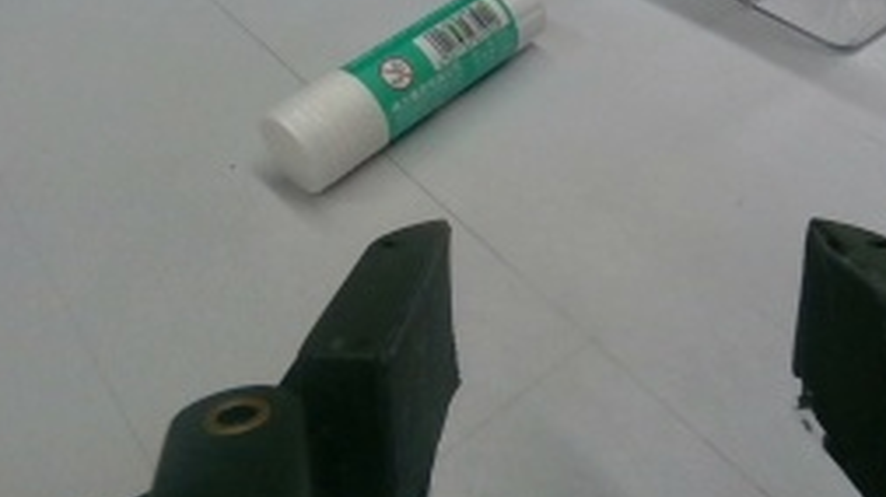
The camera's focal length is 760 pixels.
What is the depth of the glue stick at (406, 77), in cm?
21.7
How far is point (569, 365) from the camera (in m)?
0.176
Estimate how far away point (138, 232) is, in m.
0.211
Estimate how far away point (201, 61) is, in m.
0.264
